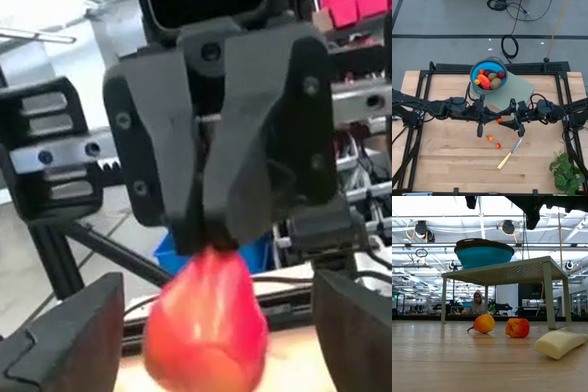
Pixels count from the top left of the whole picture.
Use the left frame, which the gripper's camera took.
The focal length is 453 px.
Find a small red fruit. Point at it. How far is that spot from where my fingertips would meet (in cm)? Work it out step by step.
Where the fingertips would meet: at (216, 289), depth ~ 10.9 cm
Small red fruit: at (205, 336), depth ~ 8.1 cm
Forward = object depth - fingertip depth = 8.1 - 10.9 = -2.8 cm
Right of the fingertips ~ -0.5 cm
Down from the fingertips ~ 0.4 cm
Distance = sqrt(forward**2 + right**2 + down**2) = sqrt((-2.8)**2 + (-0.5)**2 + 0.4**2) = 2.9 cm
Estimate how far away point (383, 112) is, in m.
0.150
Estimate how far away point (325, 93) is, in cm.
13.7
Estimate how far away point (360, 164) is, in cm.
209.5
